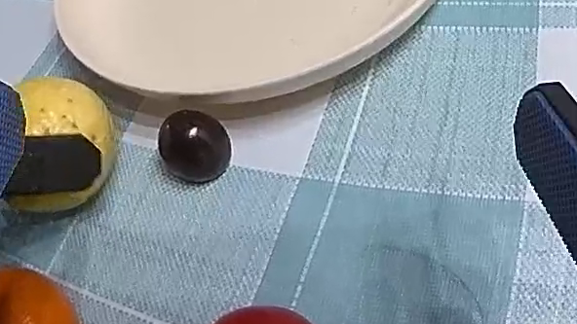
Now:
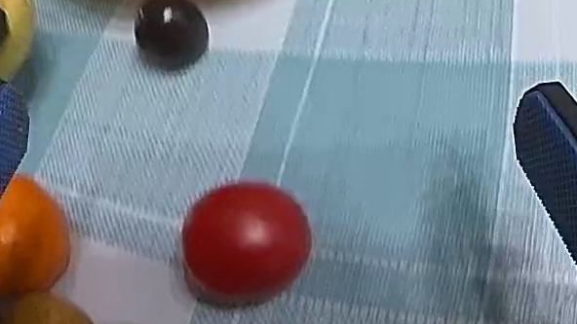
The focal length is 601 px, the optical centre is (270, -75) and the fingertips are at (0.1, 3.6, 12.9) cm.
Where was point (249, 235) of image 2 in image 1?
out of view
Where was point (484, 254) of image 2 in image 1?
out of view
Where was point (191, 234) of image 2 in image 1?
out of view
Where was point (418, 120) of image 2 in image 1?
[433, 251]
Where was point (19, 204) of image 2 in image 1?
[35, 301]
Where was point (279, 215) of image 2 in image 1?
out of view
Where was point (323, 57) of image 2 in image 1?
[343, 184]
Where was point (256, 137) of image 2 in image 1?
[274, 257]
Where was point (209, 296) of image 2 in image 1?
out of view
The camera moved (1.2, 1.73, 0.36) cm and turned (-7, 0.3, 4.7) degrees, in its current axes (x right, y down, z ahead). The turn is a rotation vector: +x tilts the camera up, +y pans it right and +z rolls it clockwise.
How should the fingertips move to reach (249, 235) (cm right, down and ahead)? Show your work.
In image 1: out of view, so can't triangulate
Depth by eye ≈ 12.1 cm
Right of the camera ≈ -0.5 cm
Down from the camera ≈ 6.9 cm
Offset = (right, down, depth) - fingertips = (-0.5, 6.9, 12.1) - (0.1, 3.6, 12.9) = (-0.6, 3.3, -0.8) cm
Is that point where the fingertips would close? no
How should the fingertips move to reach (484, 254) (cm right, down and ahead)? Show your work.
In image 1: out of view, so can't triangulate
Depth by eye ≈ 12.2 cm
Right of the camera ≈ 5.2 cm
Down from the camera ≈ 7.9 cm
Offset = (right, down, depth) - fingertips = (5.2, 7.9, 12.2) - (0.1, 3.6, 12.9) = (5.1, 4.3, -0.7) cm
Is that point where the fingertips would close? no
